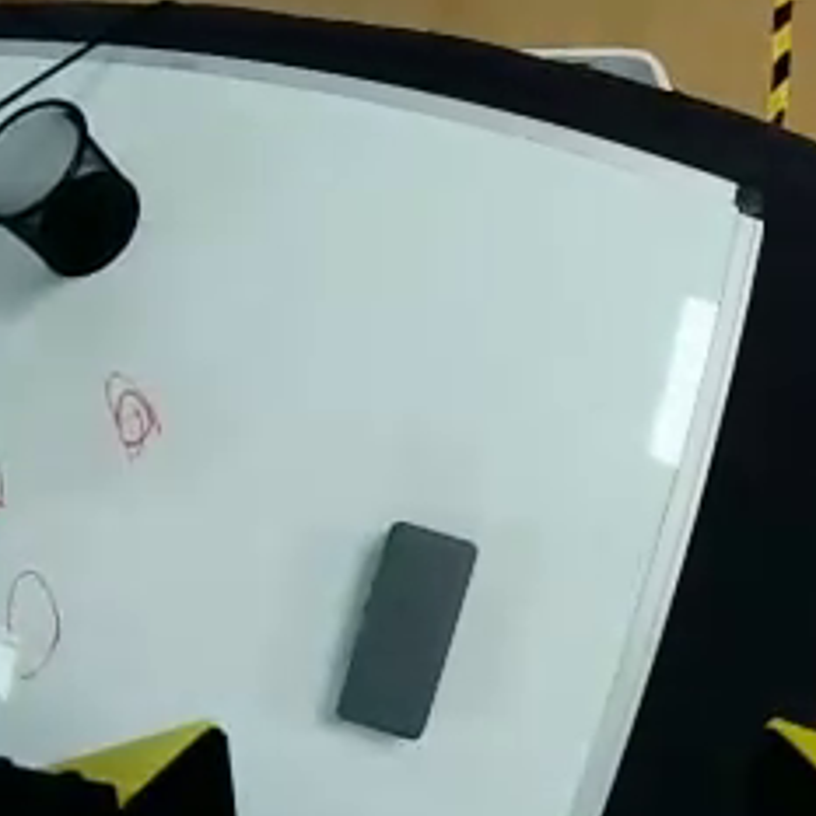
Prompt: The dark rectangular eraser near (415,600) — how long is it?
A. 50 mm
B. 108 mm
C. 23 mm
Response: B.

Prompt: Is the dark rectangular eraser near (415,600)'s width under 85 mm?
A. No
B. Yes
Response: B.

